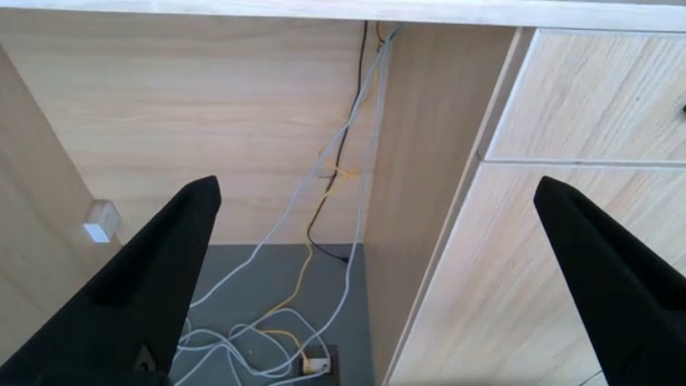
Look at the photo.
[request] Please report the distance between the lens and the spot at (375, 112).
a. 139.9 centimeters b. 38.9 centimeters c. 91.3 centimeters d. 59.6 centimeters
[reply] c
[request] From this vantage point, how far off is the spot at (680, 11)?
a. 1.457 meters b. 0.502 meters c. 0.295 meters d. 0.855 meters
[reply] c
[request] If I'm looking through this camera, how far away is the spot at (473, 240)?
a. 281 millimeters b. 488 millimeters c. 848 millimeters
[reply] b
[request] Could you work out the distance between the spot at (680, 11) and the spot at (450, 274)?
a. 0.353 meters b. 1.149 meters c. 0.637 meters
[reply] a
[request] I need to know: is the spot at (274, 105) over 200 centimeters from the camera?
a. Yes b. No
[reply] b
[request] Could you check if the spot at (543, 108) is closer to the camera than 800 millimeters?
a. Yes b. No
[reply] a
